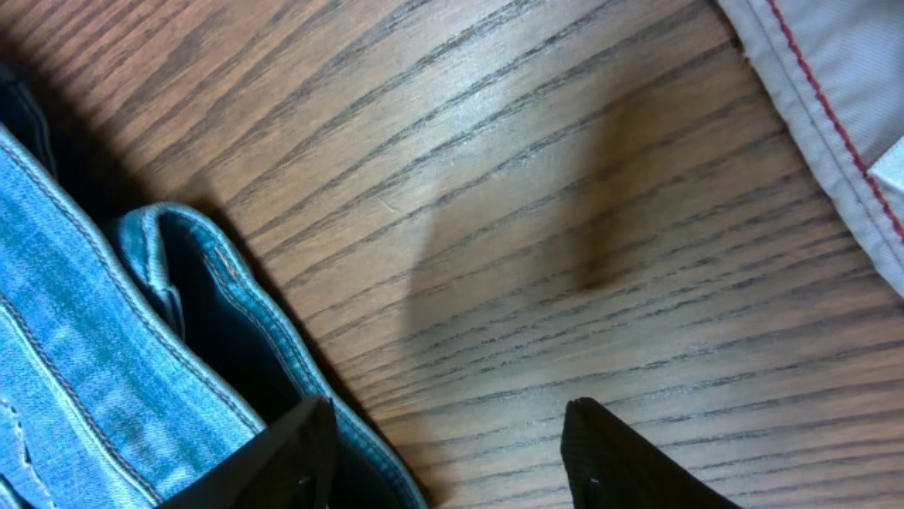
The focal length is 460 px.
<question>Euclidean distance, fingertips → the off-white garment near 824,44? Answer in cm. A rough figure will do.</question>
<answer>10 centimeters</answer>
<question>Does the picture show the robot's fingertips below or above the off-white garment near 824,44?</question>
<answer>below</answer>
